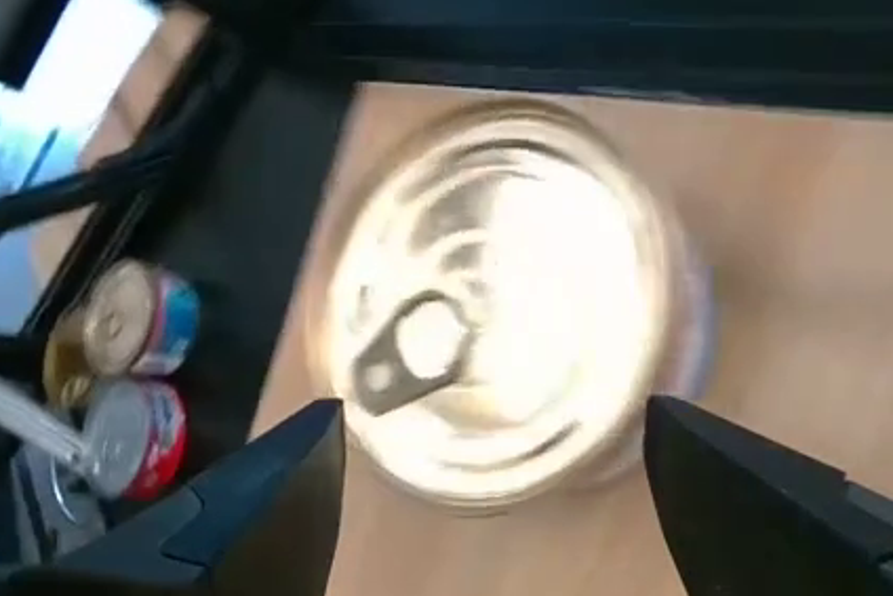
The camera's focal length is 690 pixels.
The forward distance from the fingertips along the gripper's axis to the can located at (491, 295) is 1.5 inches.
